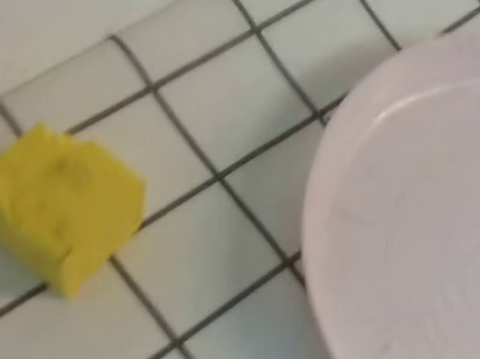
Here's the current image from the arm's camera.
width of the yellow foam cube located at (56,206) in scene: 0.046 m
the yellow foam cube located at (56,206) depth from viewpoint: 0.251 m
